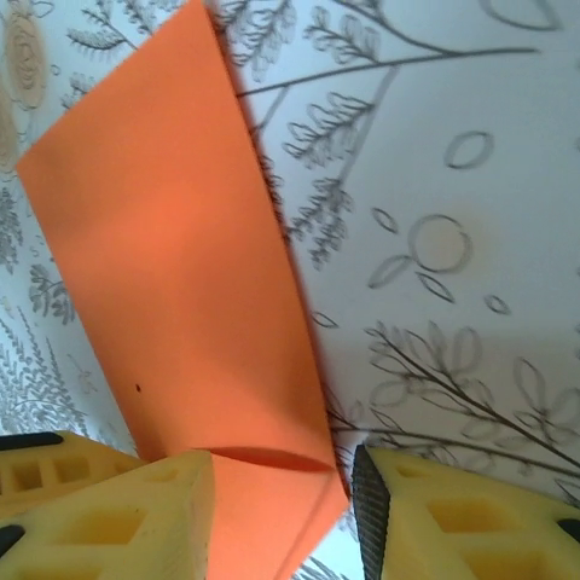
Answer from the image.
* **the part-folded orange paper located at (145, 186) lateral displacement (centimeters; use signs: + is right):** -3.4
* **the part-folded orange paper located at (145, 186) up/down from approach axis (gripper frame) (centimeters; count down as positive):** -4.6
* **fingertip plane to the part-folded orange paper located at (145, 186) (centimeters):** 4.5
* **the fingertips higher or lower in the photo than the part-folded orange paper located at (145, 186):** lower
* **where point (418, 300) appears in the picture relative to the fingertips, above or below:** above
